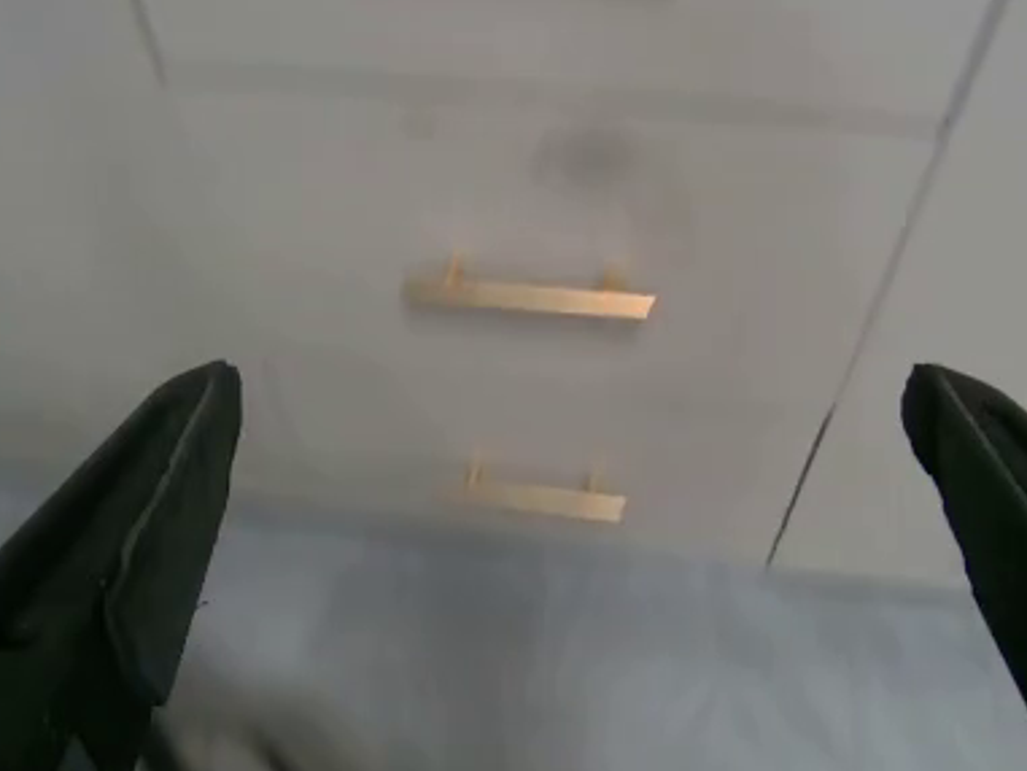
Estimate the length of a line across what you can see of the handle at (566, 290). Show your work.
Actual size ≈ 15.8 cm
Edges: (416, 279), (653, 297)
Apparent size = sqrt((653 - 416)^2 + (297 - 279)^2) = 238 px
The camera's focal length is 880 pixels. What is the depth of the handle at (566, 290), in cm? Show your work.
Depth = focal length * actual size / apparent size = 880 * 15.8 / 238 = 58.4 cm
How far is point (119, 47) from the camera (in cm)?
47.6
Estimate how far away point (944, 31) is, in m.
0.416
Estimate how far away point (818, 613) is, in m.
0.831
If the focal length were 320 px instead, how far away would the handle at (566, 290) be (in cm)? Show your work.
Depth = focal length * actual size / apparent size = 320 * 15.8 / 238 = 21.2 cm
